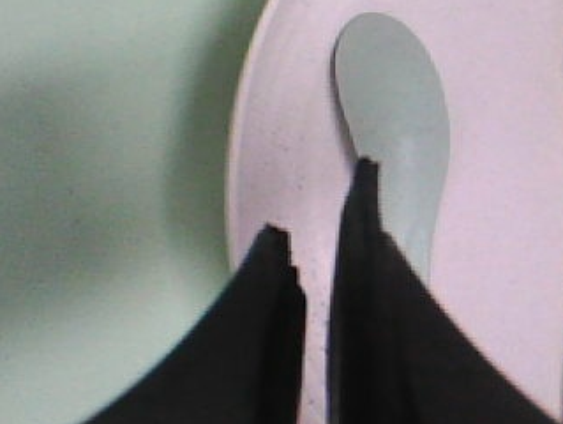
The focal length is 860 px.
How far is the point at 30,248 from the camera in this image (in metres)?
0.216

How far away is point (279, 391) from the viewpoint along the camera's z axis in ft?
0.296

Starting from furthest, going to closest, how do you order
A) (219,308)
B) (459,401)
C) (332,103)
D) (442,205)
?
(442,205)
(332,103)
(219,308)
(459,401)

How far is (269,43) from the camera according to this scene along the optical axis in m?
0.218

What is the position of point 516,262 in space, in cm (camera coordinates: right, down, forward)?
(7.6, 1.6, 28.0)

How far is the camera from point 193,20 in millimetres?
234

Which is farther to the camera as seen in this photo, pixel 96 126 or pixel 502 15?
pixel 502 15

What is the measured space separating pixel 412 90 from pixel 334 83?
23mm

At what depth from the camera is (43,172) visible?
21.7 cm

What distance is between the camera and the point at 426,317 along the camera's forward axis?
9.1cm

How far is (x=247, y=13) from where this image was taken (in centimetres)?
24.2

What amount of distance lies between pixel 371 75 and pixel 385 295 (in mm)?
156

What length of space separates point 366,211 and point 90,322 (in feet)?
0.400

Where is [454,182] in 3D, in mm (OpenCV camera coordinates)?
(54, -9, 269)

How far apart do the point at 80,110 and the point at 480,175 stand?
127 mm

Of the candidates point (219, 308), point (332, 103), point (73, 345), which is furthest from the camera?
point (332, 103)

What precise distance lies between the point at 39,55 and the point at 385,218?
102 millimetres

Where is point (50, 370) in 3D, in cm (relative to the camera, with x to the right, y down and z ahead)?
(-5.4, 3.7, 21.7)

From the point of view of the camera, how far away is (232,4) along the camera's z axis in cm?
23.9

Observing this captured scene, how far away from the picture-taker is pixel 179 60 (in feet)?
0.761

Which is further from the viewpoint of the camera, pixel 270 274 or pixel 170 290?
pixel 170 290

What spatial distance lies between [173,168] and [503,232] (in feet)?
0.367

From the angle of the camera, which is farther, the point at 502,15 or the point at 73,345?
the point at 502,15
